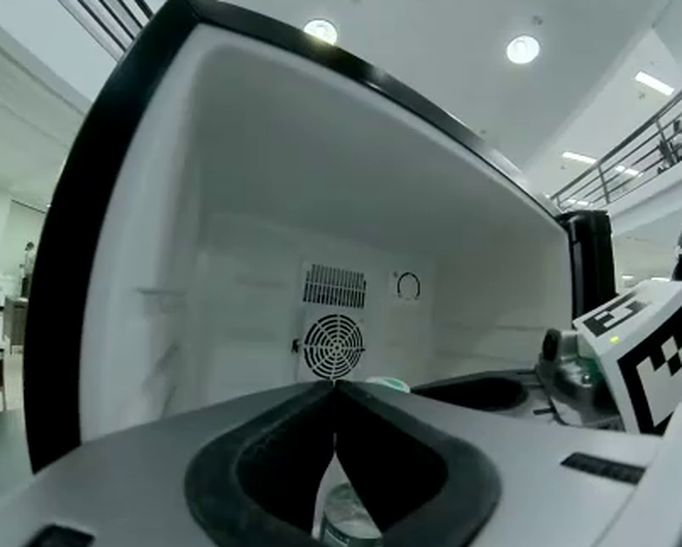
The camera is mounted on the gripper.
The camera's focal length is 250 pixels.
How far is the spot at (518, 107) from where the picture was taken (metres)? Format: JSON
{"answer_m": 3.67}
i need the depth for the spot at (489, 87)
Use metres. Format: JSON
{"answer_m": 3.46}
distance camera the spot at (545, 99)
Use metres. Format: JSON
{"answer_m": 3.31}
what is distance between the spot at (447, 51) and the spot at (393, 60)
Use metres. Format: JSON
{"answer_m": 0.89}
How long would a straight line from the spot at (545, 99) to the spot at (489, 87) be (metres)? Format: JSON
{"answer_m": 1.12}
